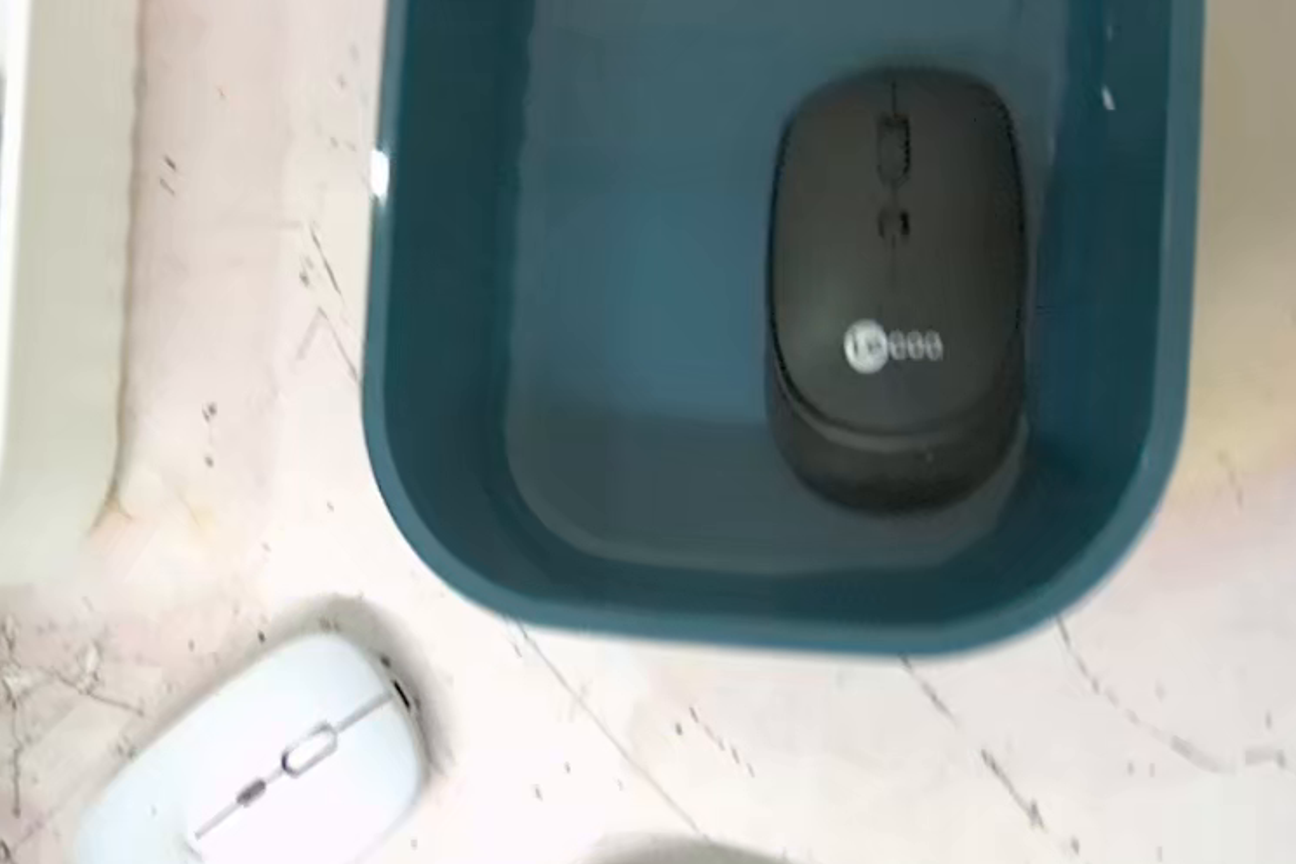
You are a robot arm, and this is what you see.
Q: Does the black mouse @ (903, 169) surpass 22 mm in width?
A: Yes
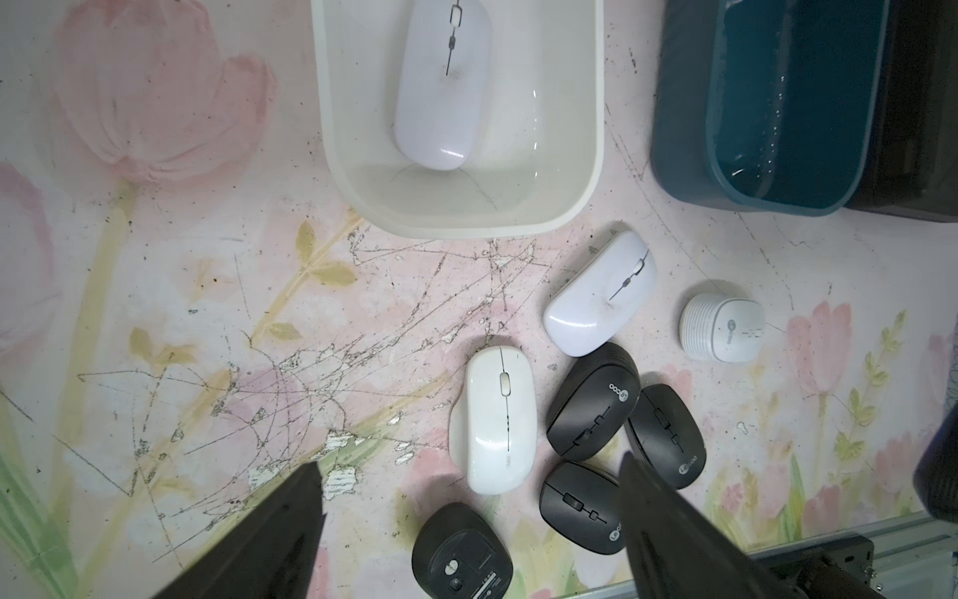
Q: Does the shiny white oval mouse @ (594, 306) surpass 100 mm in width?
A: No
